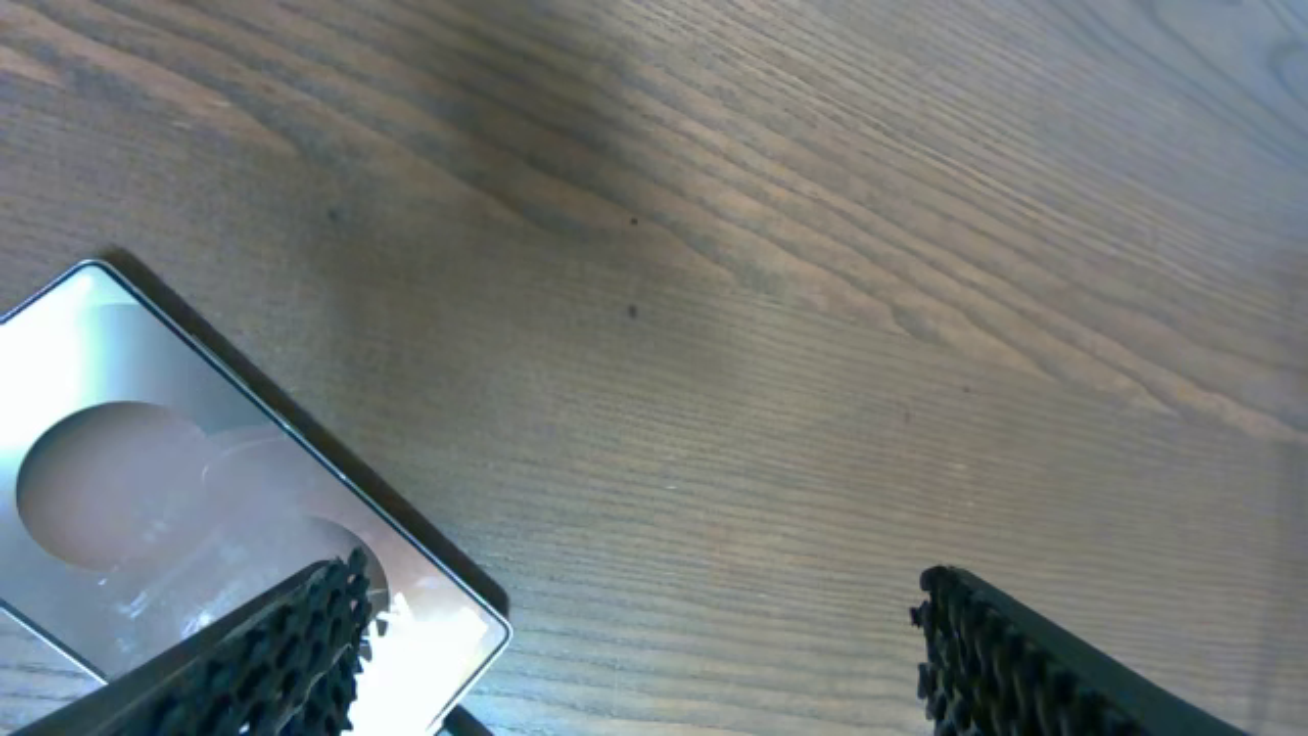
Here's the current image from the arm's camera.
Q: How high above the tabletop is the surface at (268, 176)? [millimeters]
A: roughly 0 mm
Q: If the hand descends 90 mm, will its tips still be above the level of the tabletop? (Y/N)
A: Y
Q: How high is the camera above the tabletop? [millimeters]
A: roughly 231 mm
